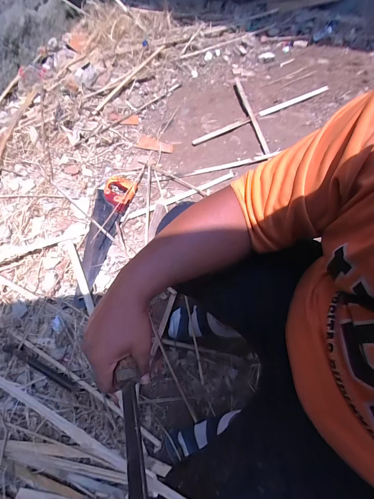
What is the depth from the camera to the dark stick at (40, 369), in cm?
73.1
